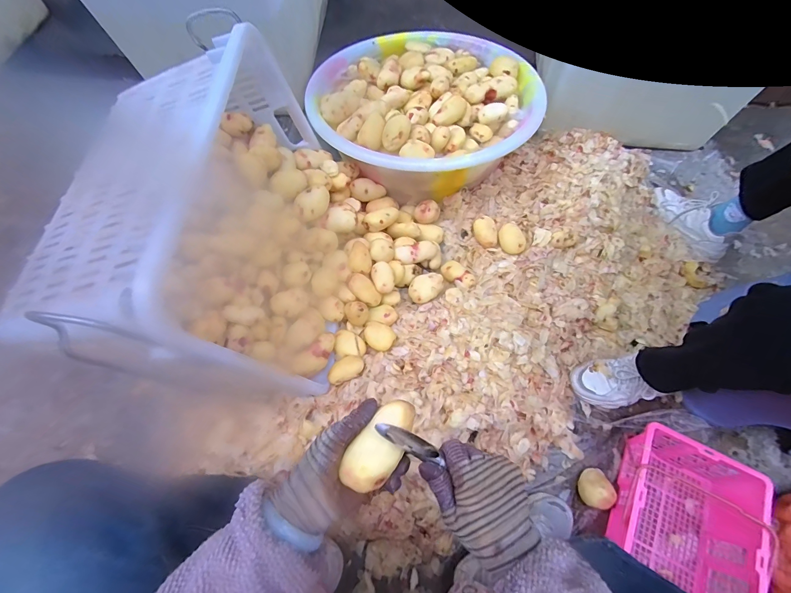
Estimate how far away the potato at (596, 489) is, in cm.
64.4
